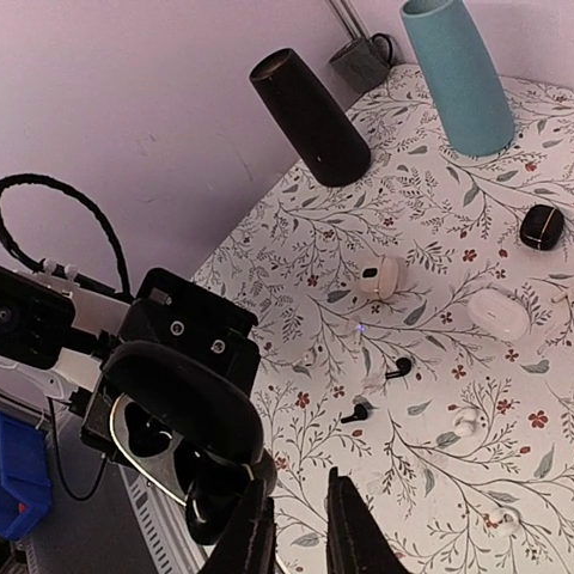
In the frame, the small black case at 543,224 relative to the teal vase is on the right.
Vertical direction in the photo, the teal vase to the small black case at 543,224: down.
